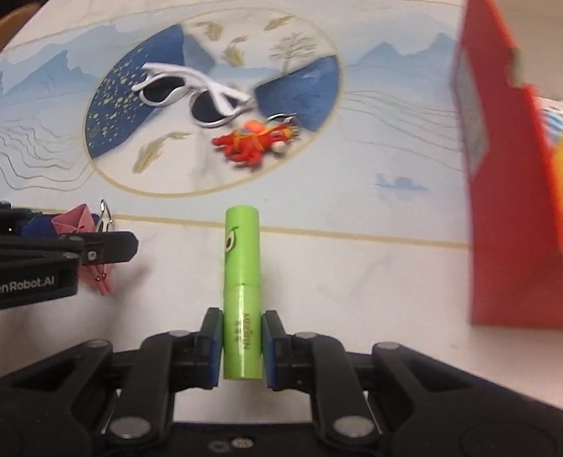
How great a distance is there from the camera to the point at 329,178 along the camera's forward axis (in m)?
0.263

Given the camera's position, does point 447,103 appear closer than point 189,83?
Yes

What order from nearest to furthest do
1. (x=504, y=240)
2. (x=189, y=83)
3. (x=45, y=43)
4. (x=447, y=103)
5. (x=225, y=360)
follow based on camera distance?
(x=225, y=360) → (x=504, y=240) → (x=447, y=103) → (x=189, y=83) → (x=45, y=43)

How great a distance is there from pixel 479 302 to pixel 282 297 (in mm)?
119

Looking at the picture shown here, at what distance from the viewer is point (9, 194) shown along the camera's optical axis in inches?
12.01

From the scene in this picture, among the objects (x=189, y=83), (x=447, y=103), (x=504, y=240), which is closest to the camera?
(x=504, y=240)

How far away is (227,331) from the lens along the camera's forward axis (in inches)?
5.41

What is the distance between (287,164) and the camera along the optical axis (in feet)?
0.897

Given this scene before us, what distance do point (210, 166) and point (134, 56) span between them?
0.199 m

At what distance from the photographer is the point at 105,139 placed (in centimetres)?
31.3

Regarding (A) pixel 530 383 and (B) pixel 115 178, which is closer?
(A) pixel 530 383

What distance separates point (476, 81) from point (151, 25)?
1.204ft

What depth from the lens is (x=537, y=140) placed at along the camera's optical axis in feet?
0.438

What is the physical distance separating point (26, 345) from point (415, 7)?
1.612 feet

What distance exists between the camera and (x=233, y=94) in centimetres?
28.9

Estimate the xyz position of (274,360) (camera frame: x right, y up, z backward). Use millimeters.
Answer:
(-2, -37, -102)

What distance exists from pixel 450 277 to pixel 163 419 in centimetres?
20.6

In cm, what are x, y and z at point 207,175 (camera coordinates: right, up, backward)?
(-5.5, 3.9, -27.7)

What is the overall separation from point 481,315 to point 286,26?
0.318m

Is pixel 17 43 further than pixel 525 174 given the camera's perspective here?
Yes

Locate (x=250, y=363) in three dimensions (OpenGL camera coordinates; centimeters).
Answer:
(-1.1, -4.9, -13.0)

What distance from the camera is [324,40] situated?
0.332m

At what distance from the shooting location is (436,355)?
20.1 centimetres
